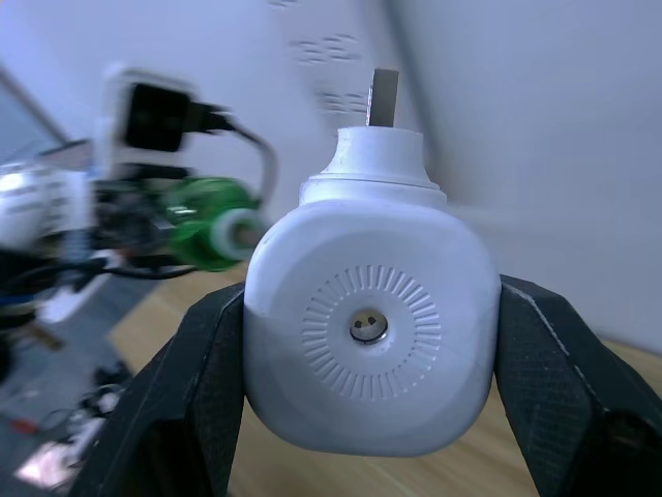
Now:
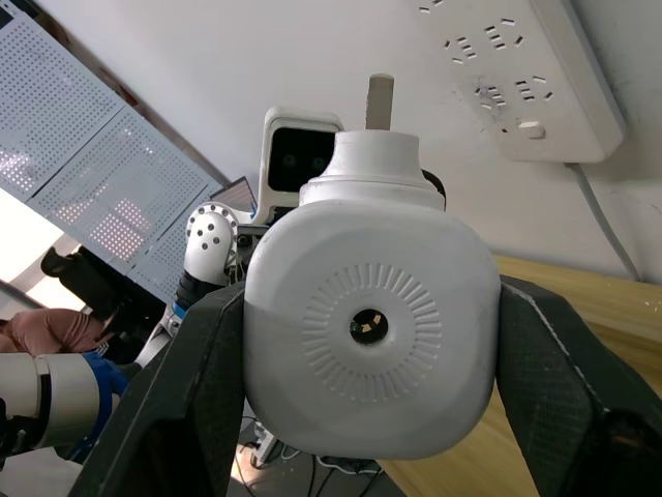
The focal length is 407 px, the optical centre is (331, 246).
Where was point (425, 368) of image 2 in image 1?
moved
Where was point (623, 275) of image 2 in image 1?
hidden
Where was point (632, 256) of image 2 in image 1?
hidden
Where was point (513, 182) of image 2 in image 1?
hidden
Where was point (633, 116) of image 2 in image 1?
[438, 144]
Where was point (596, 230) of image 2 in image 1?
hidden
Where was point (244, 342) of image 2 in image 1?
on the gripper
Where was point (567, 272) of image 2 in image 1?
hidden
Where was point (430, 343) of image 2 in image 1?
moved
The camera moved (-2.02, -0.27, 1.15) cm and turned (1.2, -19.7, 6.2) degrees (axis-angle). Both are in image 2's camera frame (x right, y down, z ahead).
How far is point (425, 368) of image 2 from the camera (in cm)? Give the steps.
Match in image 1: it moved, so can't triangulate
Depth ~ 8.7 cm
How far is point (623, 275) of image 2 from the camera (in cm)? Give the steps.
Match in image 1: hidden, so can't triangulate
Depth ~ 39.2 cm
